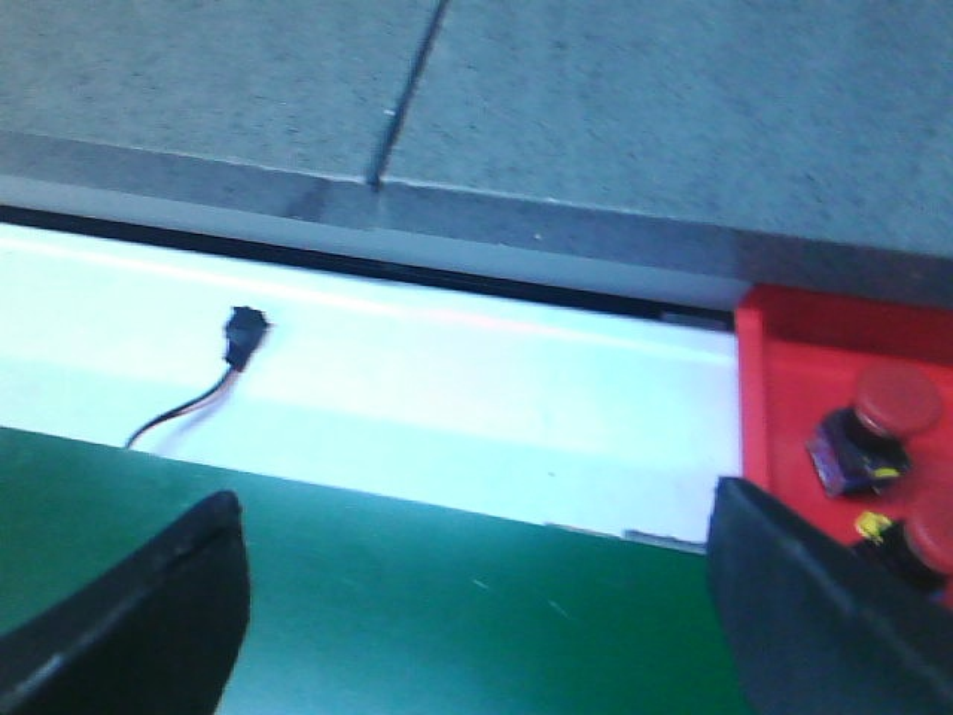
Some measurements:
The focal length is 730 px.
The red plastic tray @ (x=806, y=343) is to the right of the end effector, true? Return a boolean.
True
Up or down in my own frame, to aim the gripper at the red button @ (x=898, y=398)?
Down.
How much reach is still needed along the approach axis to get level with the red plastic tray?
305 millimeters.
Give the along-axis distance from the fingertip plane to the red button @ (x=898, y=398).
199 millimeters.
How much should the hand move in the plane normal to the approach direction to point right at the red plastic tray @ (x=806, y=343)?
196 millimeters to the right / 83 millimeters down.
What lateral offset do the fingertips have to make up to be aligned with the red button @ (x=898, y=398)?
189 millimeters to the right.
